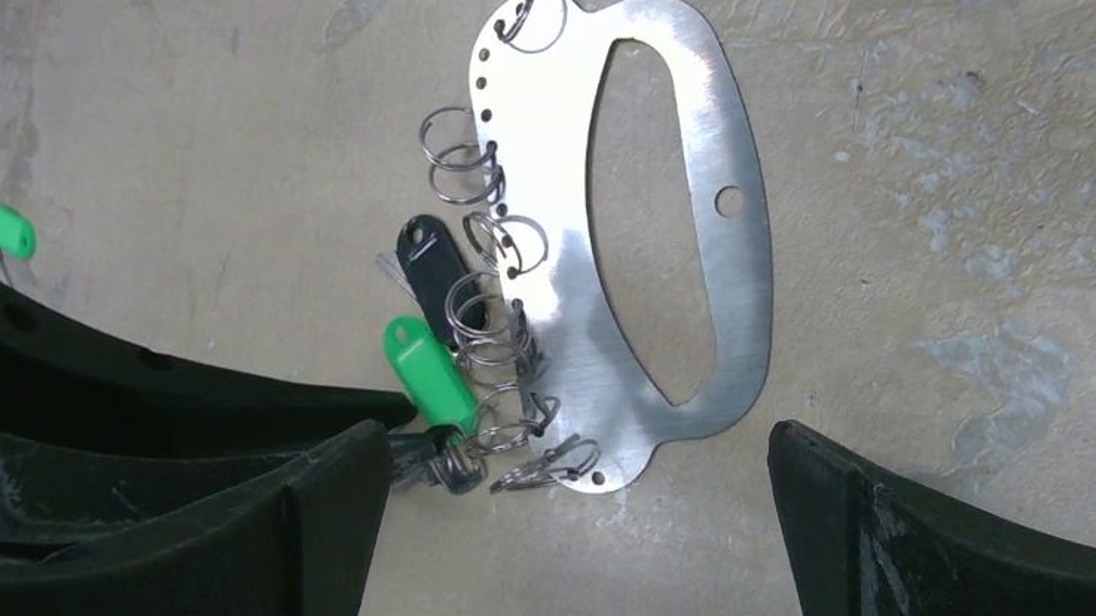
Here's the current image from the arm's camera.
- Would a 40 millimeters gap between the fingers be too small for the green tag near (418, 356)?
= No
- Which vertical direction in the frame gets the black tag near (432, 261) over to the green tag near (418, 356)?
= down
